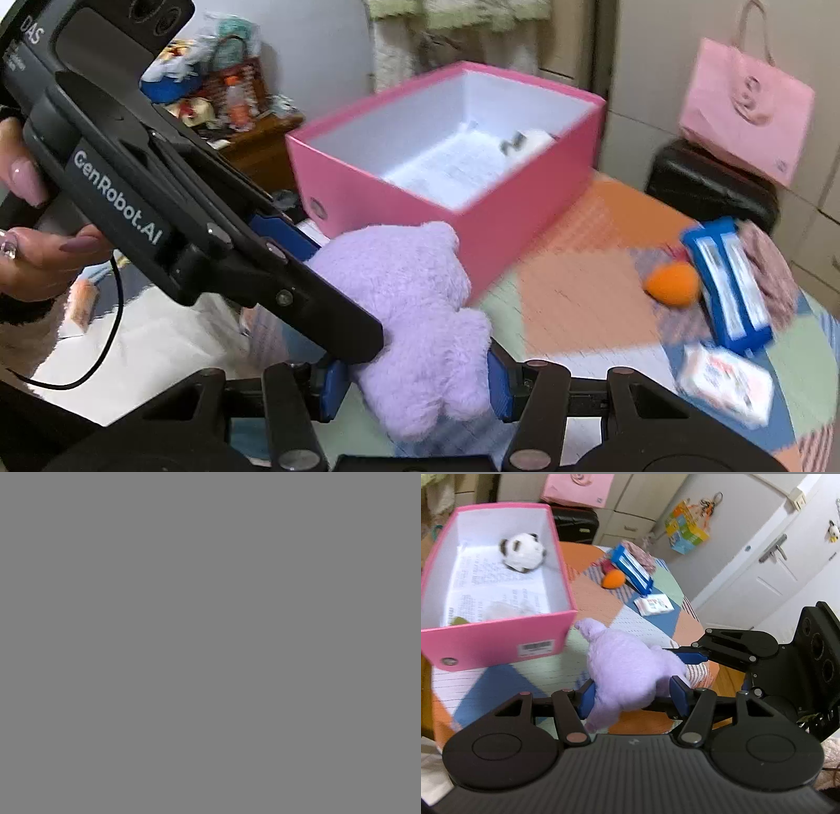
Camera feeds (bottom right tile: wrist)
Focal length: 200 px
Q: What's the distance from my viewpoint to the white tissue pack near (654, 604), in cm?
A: 41.0 centimeters
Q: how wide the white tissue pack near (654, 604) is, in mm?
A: 47 millimeters
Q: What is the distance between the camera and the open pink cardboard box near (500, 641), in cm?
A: 18.2 centimeters
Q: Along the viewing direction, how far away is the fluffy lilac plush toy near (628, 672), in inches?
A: 5.5 inches
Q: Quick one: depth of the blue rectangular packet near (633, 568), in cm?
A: 42.1 centimeters
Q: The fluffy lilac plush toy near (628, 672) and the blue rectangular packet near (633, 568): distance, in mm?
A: 332 millimeters
